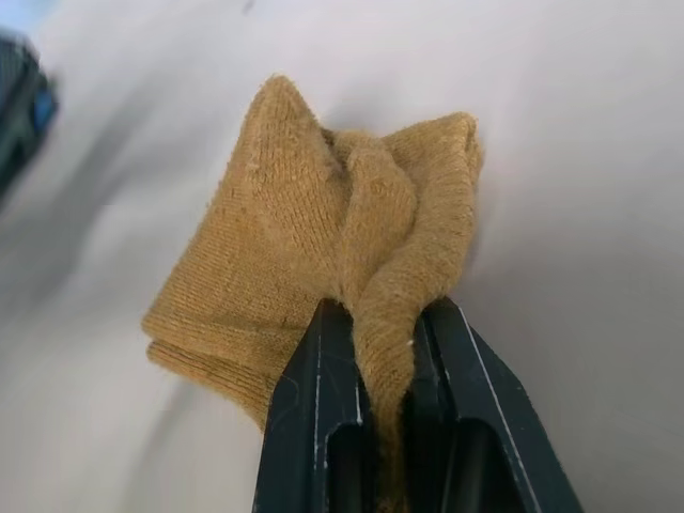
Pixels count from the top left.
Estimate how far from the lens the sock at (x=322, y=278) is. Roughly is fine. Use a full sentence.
Measured from the camera, the sock at (x=322, y=278) is 92 mm away.
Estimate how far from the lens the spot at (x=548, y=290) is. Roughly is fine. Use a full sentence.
Measured from the camera, the spot at (x=548, y=290) is 88 mm away.
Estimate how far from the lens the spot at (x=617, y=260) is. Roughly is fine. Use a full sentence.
Measured from the camera, the spot at (x=617, y=260) is 88 mm away.
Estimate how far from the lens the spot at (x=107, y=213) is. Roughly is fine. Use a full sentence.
Measured from the camera, the spot at (x=107, y=213) is 208 mm away.
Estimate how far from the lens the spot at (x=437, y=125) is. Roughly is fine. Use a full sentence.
Measured from the camera, the spot at (x=437, y=125) is 106 mm away.
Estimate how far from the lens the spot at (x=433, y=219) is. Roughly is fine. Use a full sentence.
Measured from the camera, the spot at (x=433, y=219) is 86 mm away.
